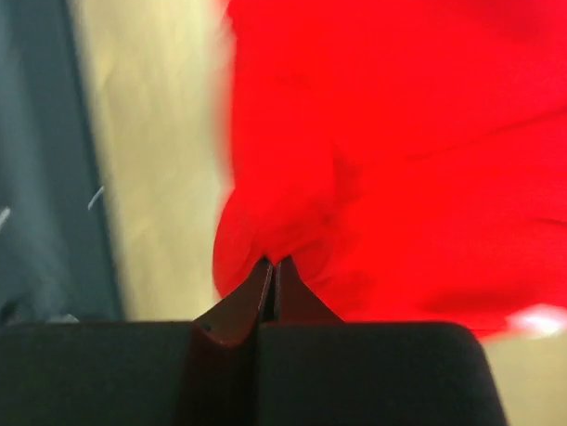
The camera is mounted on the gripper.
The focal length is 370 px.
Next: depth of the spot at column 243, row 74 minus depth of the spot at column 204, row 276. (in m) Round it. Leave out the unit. -0.05
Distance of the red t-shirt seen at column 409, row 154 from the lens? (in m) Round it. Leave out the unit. 0.20
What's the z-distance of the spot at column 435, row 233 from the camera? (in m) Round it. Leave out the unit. 0.21
